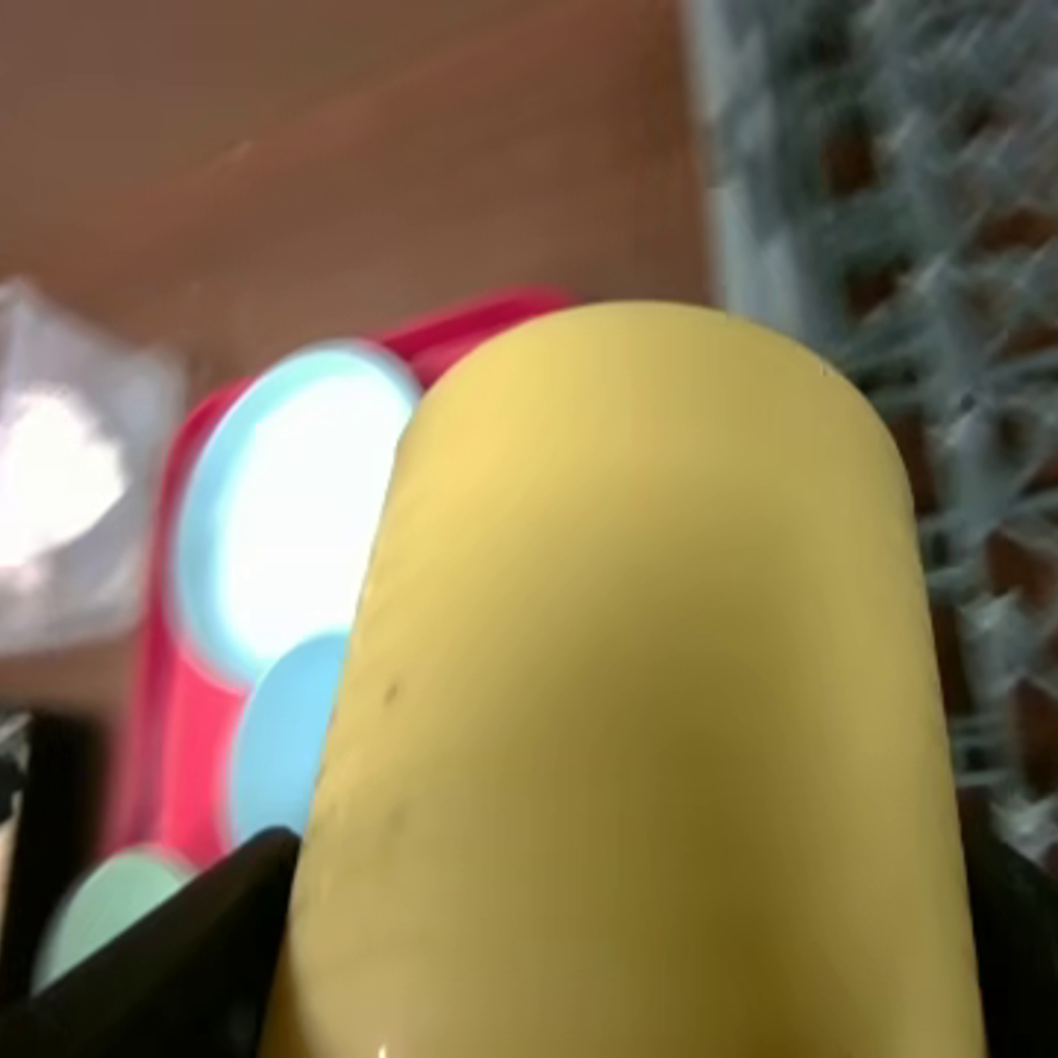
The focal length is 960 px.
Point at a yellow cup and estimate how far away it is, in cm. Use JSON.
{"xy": [636, 868], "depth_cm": 6.7}
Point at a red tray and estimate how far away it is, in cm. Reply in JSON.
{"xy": [177, 733], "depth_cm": 52.5}
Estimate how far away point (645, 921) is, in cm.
6.5
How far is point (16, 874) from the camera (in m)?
0.51
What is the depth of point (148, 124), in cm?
64.6
